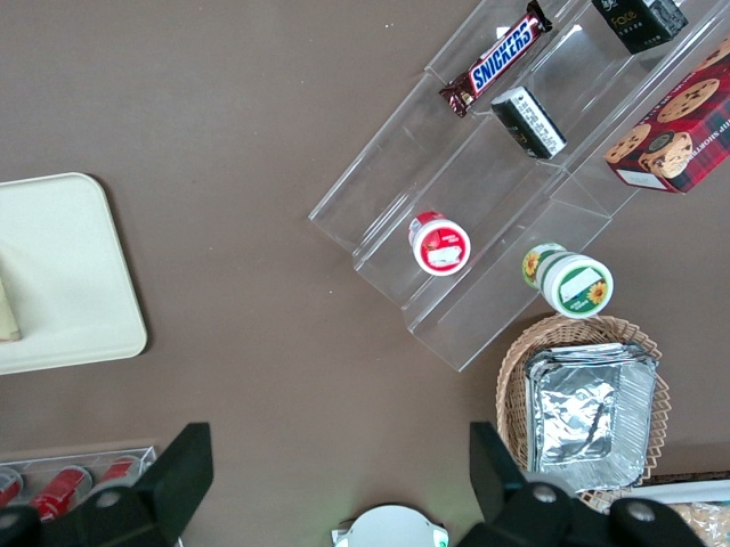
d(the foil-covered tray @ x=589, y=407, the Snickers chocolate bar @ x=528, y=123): 39.2 cm.
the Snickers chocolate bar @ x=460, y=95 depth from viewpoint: 46.9 cm.
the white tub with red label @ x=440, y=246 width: 4.9 cm.
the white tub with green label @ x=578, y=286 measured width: 5.0 cm.
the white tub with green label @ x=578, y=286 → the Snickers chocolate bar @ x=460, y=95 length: 23.0 cm.
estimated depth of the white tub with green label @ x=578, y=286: 38.1 cm.
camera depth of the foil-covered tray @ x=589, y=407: 59.6 cm.
